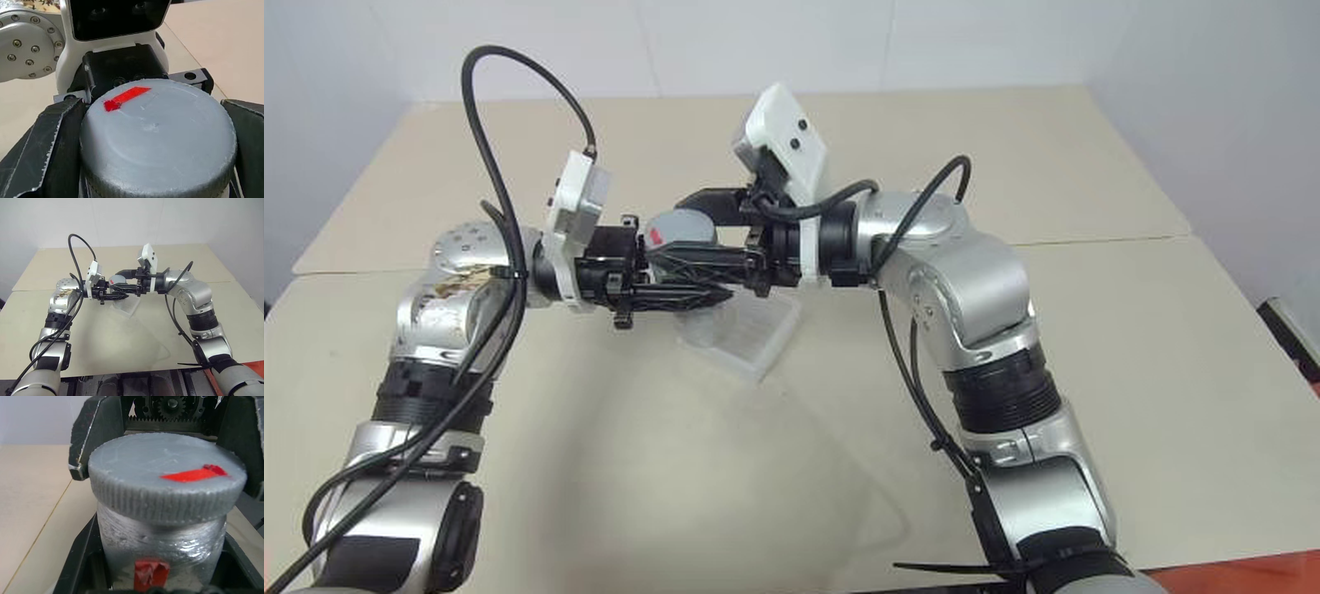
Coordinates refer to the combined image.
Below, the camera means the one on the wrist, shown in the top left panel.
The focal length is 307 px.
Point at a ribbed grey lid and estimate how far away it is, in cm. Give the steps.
Location: (155, 145)
Edge pixels: (82, 148), (235, 148)
Size in pixels = 235 - 82 = 153 px
Physical size ~ 4.3 cm
Distance = focal length * physical size / size in pixels = 307 * 4.3 / 153 = 8.6 cm
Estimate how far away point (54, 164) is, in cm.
6.5
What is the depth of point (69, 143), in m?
0.079
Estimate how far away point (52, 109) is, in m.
0.085
